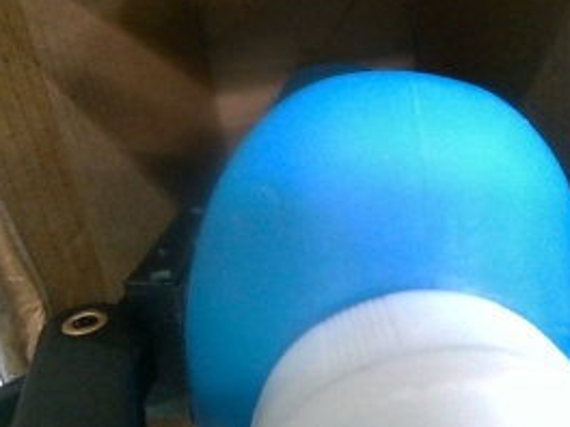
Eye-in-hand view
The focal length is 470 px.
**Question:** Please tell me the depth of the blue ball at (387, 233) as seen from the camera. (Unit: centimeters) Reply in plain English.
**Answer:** Seen from the camera, the blue ball at (387, 233) lies at a depth of 6.6 centimeters.

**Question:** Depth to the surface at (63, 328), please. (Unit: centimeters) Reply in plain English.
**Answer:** The range from the camera to the surface at (63, 328) is 7.1 centimeters.

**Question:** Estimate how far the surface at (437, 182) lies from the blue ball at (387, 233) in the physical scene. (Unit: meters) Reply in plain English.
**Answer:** The segment joining the blue ball at (387, 233) and the surface at (437, 182) has a length of 0.010 meters.

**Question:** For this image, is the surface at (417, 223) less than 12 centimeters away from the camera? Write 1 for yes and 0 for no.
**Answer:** 1

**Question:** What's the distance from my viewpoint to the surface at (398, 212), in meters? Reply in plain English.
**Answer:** In this image, the depth of the surface at (398, 212) is roughly 0.066 meters.

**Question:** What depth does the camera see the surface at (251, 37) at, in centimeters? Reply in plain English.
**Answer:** The depth of the surface at (251, 37) is 20.8 centimeters.

